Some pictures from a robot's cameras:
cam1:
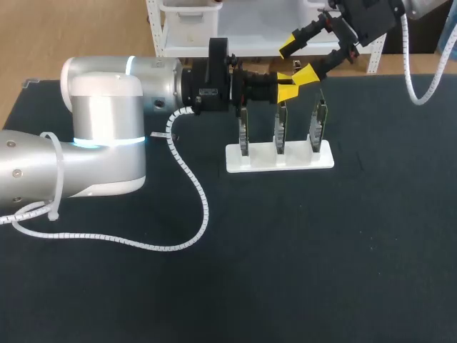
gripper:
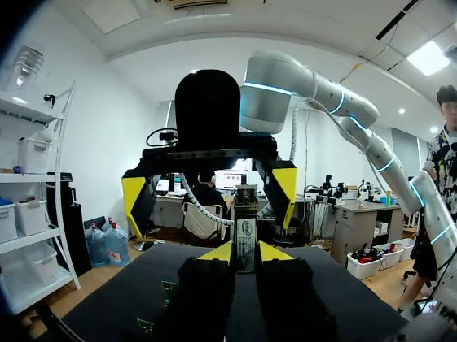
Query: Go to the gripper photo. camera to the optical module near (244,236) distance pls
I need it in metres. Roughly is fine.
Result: 0.1 m.
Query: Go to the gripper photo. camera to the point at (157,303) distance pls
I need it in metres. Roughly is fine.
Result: 0.3 m.
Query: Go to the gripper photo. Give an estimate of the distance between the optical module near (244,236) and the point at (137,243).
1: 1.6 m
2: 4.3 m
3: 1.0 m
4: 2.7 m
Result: 4
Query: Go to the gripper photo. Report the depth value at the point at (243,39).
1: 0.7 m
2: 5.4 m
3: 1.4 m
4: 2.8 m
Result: 3
